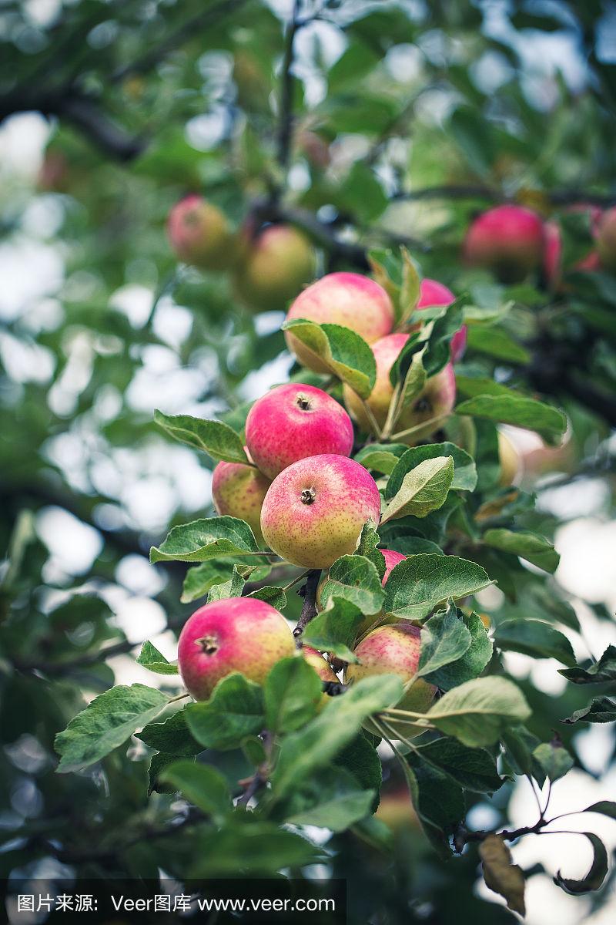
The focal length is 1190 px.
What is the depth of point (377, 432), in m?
0.782
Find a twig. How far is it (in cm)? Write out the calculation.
Location: (308, 603)
Edge pixels: (299, 643), (316, 569)
Apparent span = sqrt((316 - 299)^2 + (643 - 569)^2) = 76 px
True span: about 4.3 cm
Distance from the camera = focal length * true span / apparent span = 1190 * 4.3 / 76 = 67.3 cm
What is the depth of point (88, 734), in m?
0.630
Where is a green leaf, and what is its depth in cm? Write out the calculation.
Location: (332, 731)
Edge pixels: (272, 783), (395, 675)
Apparent span = sqrt((395 - 272)^2 + (783 - 675)^2) = 164 px
True span: about 7.4 cm
Distance from the camera = focal length * true span / apparent span = 1190 * 7.4 / 164 = 53.7 cm
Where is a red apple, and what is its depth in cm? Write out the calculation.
Location: (231, 643)
Edge pixels: (179, 665), (286, 620)
Apparent span = sqrt((286 - 179)^2 + (665 - 620)^2) = 116 px
True span: about 5.9 cm
Distance from the camera = focal length * true span / apparent span = 1190 * 5.9 / 116 = 60.5 cm
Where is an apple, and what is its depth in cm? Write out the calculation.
Location: (319, 509)
Edge pixels: (272, 549), (366, 470)
Apparent span = sqrt((366 - 272)^2 + (549 - 470)^2) = 123 px
True span: about 6.8 cm
Distance from the camera = focal length * true span / apparent span = 1190 * 6.8 / 123 = 65.8 cm
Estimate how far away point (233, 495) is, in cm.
75.1
